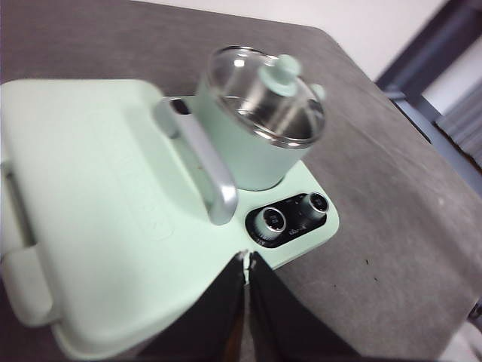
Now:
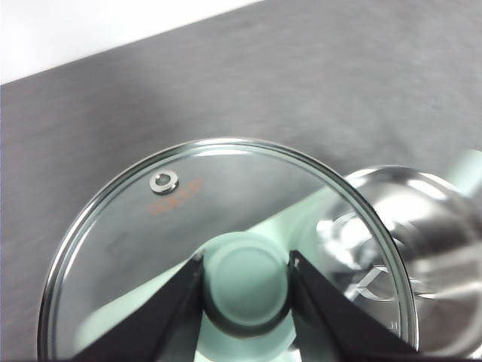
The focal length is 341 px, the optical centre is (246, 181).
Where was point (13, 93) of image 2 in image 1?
out of view
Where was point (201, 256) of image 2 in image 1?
moved
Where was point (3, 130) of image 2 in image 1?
out of view
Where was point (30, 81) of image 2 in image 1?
out of view
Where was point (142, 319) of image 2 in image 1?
on the gripper
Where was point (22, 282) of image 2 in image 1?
out of view
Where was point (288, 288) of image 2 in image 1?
on the gripper
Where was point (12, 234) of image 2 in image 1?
out of view
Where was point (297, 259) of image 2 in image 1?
on the gripper
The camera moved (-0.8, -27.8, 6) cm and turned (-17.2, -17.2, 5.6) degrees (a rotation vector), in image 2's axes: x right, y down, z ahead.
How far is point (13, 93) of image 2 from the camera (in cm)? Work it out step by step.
In image 1: out of view, so can't triangulate
Estimated depth: about 43.0 cm
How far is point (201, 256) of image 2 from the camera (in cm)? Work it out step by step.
In image 1: it moved, so can't triangulate
Estimated depth: about 11.7 cm
